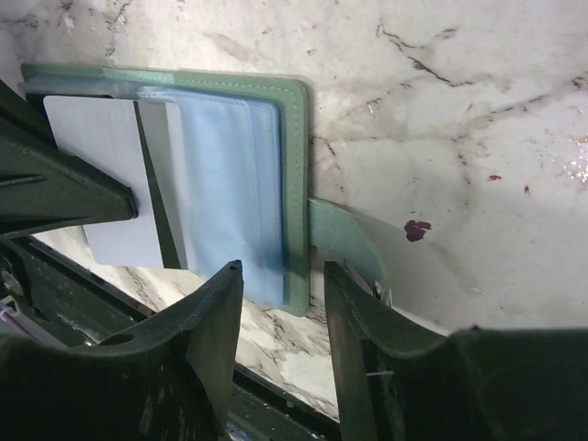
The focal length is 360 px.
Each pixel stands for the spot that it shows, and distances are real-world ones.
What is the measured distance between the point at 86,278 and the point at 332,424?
22.8 centimetres

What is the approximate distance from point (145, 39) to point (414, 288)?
14.3 cm

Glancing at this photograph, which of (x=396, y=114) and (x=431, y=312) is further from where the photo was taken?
(x=431, y=312)

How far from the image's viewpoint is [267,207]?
143mm

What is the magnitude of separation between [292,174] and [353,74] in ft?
0.133

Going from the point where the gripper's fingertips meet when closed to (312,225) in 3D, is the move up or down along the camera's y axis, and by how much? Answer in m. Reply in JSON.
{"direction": "up", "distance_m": 0.018}

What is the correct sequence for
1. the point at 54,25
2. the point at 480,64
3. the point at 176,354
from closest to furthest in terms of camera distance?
the point at 176,354 < the point at 480,64 < the point at 54,25

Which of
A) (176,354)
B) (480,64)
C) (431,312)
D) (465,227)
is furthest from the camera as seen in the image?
(431,312)

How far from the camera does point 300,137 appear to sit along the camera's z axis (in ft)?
0.410

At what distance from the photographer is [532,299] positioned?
0.379 feet

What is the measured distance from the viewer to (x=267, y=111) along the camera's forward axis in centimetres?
12.2

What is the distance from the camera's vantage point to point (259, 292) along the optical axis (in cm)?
17.0

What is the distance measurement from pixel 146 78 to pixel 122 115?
19 mm

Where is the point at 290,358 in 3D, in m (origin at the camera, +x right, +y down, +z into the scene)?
(-0.003, 0.075, 0.198)

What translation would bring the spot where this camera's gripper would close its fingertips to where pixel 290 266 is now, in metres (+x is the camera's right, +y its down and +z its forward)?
(0.003, -0.001, 0.007)

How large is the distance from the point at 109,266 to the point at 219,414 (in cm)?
18.7

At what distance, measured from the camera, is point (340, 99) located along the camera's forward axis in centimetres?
11.5

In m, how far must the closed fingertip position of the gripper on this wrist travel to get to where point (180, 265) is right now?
0.065

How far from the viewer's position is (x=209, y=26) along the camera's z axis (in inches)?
4.91

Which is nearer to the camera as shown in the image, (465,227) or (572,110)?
(572,110)

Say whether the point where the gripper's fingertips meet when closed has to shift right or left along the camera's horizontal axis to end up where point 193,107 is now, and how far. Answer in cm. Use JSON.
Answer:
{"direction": "left", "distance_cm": 3.3}

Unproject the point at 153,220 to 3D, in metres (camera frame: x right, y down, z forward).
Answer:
(-0.067, -0.001, 0.169)

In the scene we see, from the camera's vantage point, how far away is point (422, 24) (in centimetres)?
9.4

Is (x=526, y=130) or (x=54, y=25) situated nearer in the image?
(x=526, y=130)

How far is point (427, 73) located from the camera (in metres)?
0.099

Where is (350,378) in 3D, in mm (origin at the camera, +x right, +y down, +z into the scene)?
(11, 33, 77)

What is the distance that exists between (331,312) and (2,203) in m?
0.144
